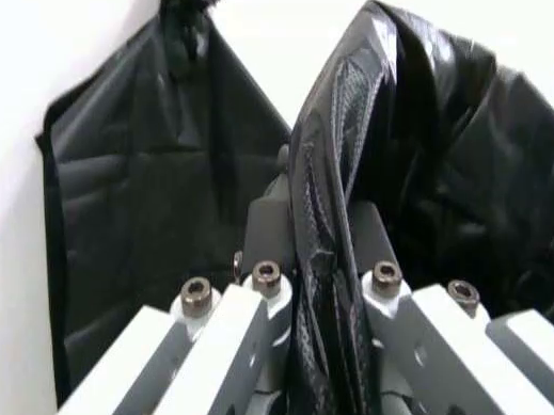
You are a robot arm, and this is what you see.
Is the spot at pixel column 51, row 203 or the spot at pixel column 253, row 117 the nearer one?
The spot at pixel column 51, row 203.
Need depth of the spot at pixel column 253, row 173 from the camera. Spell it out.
Forty-five centimetres.
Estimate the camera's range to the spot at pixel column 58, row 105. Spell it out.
Thirty-three centimetres.
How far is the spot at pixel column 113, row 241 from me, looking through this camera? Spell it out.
Thirty-five centimetres.
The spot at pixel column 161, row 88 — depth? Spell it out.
Thirty-eight centimetres.
